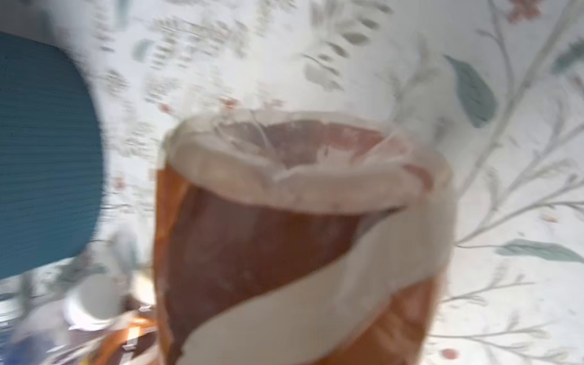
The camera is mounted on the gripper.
Q: Given 30cm, is pixel (570, 170) nearer the camera than that? True or false?
A: True.
Q: camera to pixel (44, 321) distance pls
(in cm)
A: Approx. 30.4cm.
Q: At what distance from the camera does pixel (92, 337) appear (cm)?
A: Approx. 30.4cm.
Q: Could you check which is nearer to the camera, pixel (501, 109) or pixel (161, 37)?
A: Pixel (501, 109).
Q: Order pixel (556, 324) and pixel (4, 190) by distance to the camera: which is closest?
A: Pixel (556, 324).
